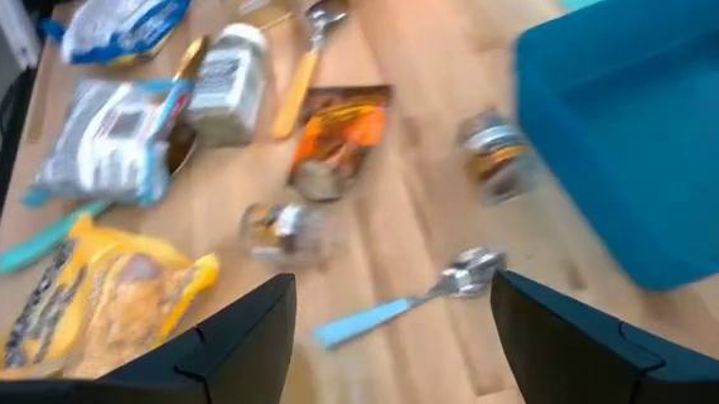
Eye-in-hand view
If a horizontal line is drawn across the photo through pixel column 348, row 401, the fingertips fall above it.
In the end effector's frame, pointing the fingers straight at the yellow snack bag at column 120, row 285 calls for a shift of 171 mm left and 76 mm down.
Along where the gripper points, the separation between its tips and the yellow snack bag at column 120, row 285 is 140 mm.
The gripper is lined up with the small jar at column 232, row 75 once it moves 122 mm left and 52 mm up.
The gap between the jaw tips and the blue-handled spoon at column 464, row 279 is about 163 mm.
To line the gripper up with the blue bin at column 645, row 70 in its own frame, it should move 212 mm right and 57 mm up.
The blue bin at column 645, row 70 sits 333 mm from the gripper's fingertips.
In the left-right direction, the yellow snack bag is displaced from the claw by 171 mm left.
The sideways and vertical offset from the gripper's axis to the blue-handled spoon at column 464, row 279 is 53 mm right and 69 mm down.
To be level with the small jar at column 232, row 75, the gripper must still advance 270 mm.
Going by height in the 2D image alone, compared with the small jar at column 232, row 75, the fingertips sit lower.
